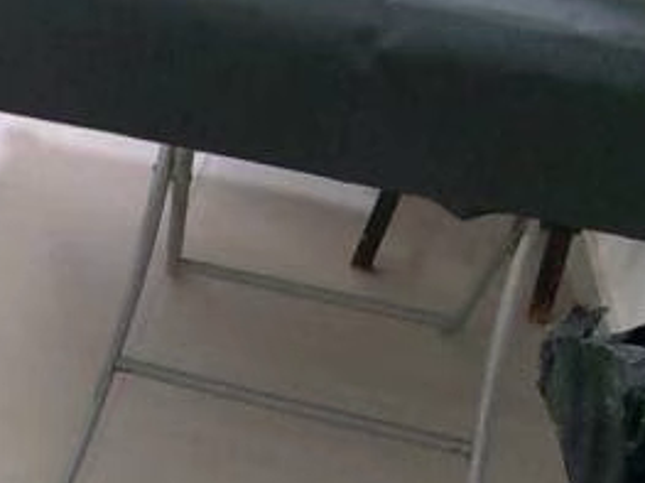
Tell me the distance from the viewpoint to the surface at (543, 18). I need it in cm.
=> 56.8 cm
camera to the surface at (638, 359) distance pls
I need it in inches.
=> 3.8 in
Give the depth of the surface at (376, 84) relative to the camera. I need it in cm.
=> 55.3 cm
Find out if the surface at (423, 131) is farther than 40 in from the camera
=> No
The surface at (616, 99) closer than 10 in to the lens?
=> No
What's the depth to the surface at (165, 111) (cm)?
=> 57.0 cm
